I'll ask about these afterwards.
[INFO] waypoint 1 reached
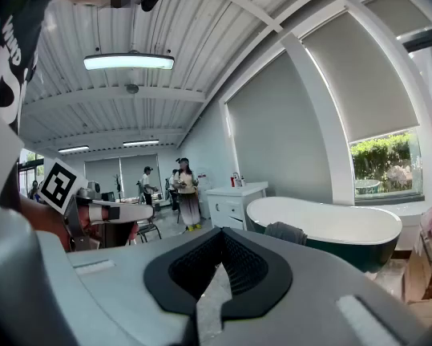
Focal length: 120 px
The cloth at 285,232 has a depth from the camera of 65 cm.
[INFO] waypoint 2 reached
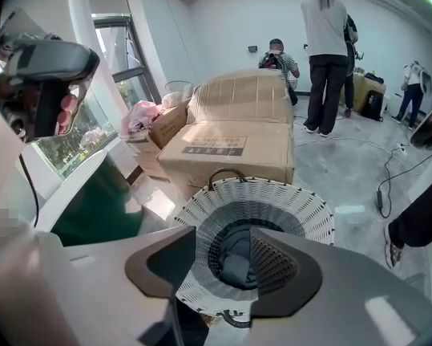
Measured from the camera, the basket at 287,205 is 36 cm away.
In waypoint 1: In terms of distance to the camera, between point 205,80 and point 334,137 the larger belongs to point 205,80.
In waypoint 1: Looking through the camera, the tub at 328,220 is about 84 cm away.
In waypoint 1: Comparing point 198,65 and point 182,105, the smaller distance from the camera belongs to point 198,65.
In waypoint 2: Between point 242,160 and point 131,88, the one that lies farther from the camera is point 131,88.
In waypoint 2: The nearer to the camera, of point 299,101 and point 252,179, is point 252,179.
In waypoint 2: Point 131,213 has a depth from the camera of 80 cm.
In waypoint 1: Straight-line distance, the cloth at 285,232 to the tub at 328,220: 66 cm.
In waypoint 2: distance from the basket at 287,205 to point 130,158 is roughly 144 cm
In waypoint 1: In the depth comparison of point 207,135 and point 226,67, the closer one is point 226,67.
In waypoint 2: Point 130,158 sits 117 cm from the camera.
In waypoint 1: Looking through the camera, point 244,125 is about 195 cm away.
